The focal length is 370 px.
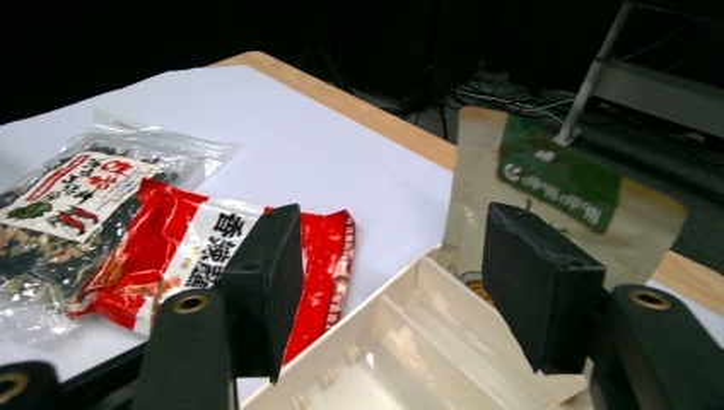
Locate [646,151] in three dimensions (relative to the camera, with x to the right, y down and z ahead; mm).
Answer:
(1252, -238, 1619)

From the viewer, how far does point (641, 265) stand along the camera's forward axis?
20.3cm

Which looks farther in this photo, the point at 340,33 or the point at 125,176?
the point at 340,33

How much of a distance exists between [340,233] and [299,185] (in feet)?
0.302

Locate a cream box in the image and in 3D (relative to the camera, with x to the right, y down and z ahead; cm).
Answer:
(402,340), at (2.8, 9.4, 25.8)

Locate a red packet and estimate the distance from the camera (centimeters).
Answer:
(180, 248), 33.7 centimeters

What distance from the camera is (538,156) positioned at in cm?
21.5

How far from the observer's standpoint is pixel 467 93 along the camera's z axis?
195.4cm

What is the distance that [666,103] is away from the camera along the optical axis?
4.377 ft

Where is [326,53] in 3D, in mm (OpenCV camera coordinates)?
(-148, -650, 1591)

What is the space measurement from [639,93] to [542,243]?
1680mm

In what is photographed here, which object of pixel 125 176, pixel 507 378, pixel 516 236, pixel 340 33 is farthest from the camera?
pixel 340 33

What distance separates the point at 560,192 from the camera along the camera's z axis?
0.213 metres

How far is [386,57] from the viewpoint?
1690 millimetres

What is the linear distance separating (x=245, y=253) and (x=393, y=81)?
5.899 ft

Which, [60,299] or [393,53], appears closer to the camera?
[60,299]

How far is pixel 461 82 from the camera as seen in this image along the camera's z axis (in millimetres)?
2028

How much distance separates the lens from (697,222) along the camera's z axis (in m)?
1.326

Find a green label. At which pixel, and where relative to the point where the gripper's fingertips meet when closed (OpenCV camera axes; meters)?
[555, 183], offset (0.103, -0.019, 0.101)

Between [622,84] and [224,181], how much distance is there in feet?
5.073
